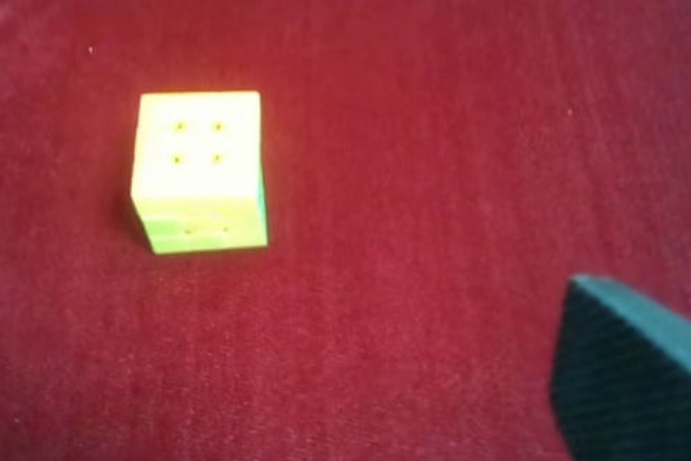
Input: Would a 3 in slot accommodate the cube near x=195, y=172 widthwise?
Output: Yes
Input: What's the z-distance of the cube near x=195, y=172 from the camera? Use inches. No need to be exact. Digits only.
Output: 14
